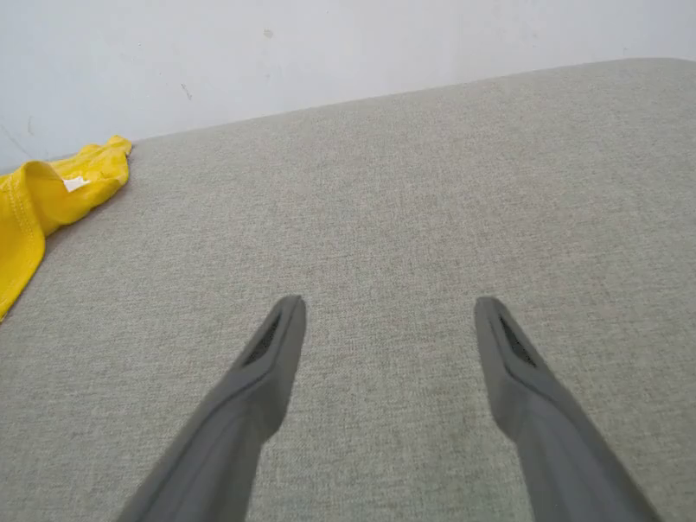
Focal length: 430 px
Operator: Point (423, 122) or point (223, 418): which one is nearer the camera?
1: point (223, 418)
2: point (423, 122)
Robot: 1
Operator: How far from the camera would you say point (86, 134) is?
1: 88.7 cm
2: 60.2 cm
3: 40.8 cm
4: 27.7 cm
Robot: 2
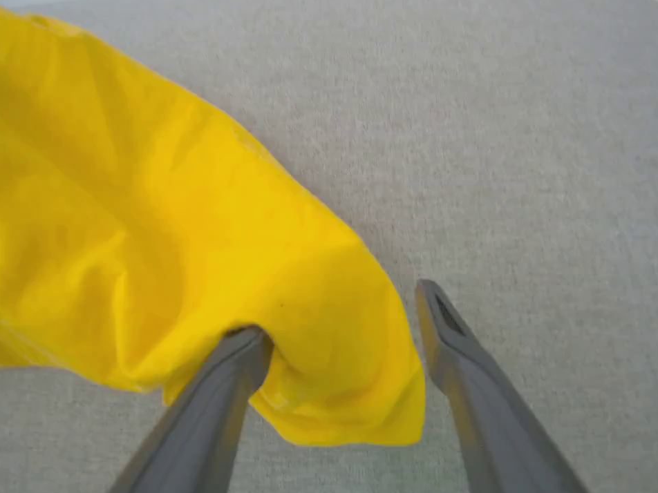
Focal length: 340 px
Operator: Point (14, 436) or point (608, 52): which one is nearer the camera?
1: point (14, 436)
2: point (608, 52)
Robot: 1
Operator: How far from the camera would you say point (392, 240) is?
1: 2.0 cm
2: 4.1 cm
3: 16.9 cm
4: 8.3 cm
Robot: 3
